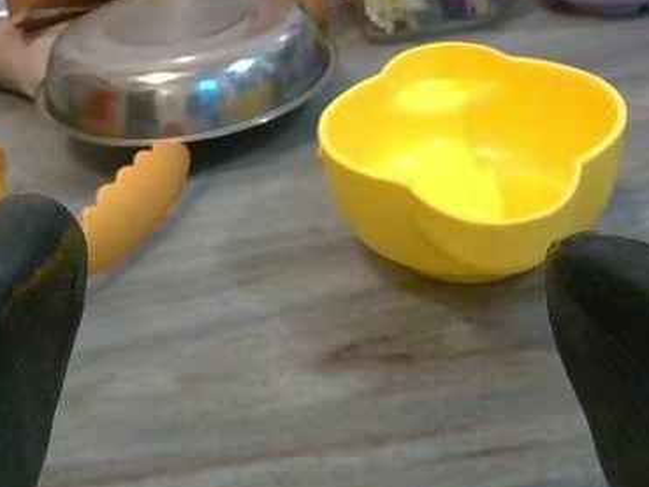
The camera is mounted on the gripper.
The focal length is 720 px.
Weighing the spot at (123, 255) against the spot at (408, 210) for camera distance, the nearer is the spot at (408, 210).
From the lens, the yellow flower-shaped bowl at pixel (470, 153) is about 30.8 cm away.
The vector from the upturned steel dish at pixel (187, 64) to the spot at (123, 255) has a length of 11.6 cm.
